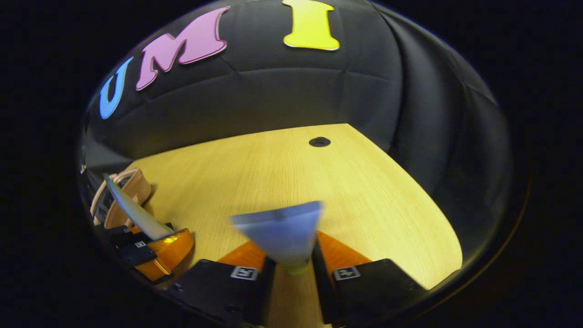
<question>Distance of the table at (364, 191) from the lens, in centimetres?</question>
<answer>Maybe 20.4 centimetres.</answer>
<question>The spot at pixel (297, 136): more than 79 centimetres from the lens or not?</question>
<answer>no</answer>
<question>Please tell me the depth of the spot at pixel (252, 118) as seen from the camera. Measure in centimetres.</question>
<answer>Approximately 42.1 centimetres.</answer>
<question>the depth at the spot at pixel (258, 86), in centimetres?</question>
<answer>Close to 34.6 centimetres.</answer>
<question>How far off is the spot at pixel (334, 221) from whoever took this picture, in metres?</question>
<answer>Somewhere near 0.167 metres.</answer>
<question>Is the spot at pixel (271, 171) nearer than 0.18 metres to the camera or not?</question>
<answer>no</answer>
